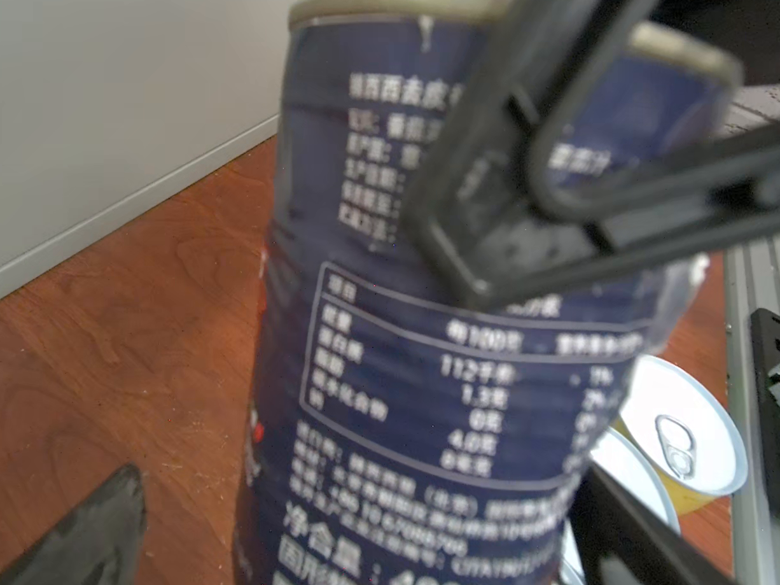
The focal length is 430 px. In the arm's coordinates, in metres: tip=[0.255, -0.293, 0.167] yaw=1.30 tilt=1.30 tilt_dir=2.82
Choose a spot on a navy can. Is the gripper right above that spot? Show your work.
Navy can: at (429, 415)
Going straight down, the gripper lands at: (353, 485)
Gap right in the image ≈ 0.001 m
Gap up in the image ≈ -0.009 m, after correcting for the viewing angle (in raw pixels, the point is above the landing spot)
Image right, in the arm's axes = (cos(yaw), sin(yaw)) = (cos(1.30), sin(1.30)) = (0.267, 0.964)
Image up, in the arm's axes = (-sin(yaw), cos(yaw)) = (-0.964, 0.267)
Move = gap right × image right + gap up × image up = 0.001 × (0.267, 0.964) + (-0.009) × (-0.964, 0.267) = (0.009, -0.001) m
Target = tip + move = (0.255, -0.293) + (0.009, -0.001) = (0.264, -0.294) m
Length of the move = √(0.009² + (-0.001)²) = 0.009 m
Lined up (within 0.02 m)? 0.009 < 0.02, so yes
